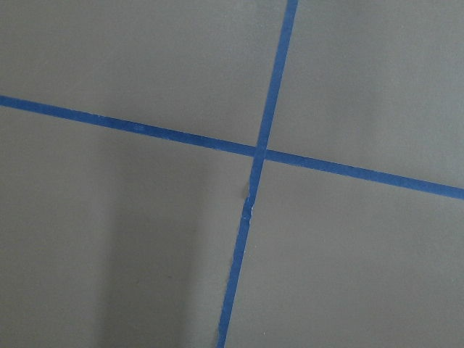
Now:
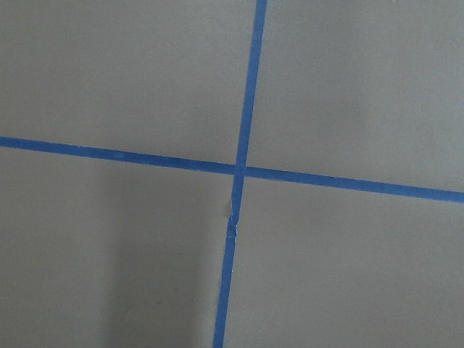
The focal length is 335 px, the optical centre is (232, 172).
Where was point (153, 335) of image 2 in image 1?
[162, 307]
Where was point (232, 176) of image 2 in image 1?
[252, 158]
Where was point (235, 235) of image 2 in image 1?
[250, 216]
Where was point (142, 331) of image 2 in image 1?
[151, 303]
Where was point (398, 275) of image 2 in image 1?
[407, 269]
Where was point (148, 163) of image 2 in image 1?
[168, 138]
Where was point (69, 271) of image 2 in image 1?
[82, 239]
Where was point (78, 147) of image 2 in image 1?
[98, 116]
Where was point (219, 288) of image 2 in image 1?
[230, 267]
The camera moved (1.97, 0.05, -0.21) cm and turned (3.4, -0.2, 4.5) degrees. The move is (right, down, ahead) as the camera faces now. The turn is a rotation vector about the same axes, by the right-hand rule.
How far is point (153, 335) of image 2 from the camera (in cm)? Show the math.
Same point in image 1: (162, 307)
Lens distortion: small
Corrected for the turn = (162, 307) rotated by (-3.4, 0.2, -4.5) degrees = (173, 336)
Parallax in x = 173 - 153 = 20 px
Pixels from centre = 173 - 232 = -59 px
Depth = (focal length * move right - pixels from centre * move ahead) / parallax = (335 * 1.97 - (-59) * (-0.21)) / 20 = (659.95 - 12.39) / 20 = 647.56 / 20 = 32.4 cm
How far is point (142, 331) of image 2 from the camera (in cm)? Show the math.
Same point in image 1: (151, 303)
Lens distortion: small
Corrected for the turn = (151, 303) rotated by (-3.4, 0.2, -4.5) degrees = (162, 332)
Parallax in x = 162 - 142 = 20 px
Pixels from centre = 162 - 232 = -70 px
Depth = (focal length * move right - pixels from centre * move ahead) / parallax = (335 * 1.97 - (-70) * (-0.21)) / 20 = (659.95 - 14.7) / 20 = 645.25 / 20 = 32.3 cm
